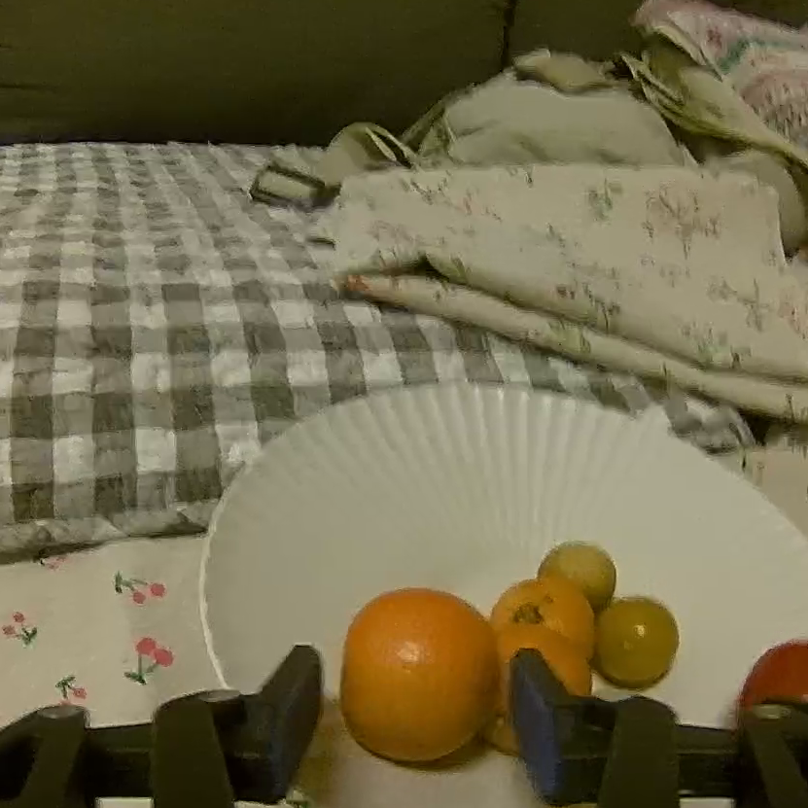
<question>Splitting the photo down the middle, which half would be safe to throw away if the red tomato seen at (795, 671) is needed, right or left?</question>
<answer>left</answer>
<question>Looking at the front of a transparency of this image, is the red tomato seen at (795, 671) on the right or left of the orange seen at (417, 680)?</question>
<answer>right</answer>
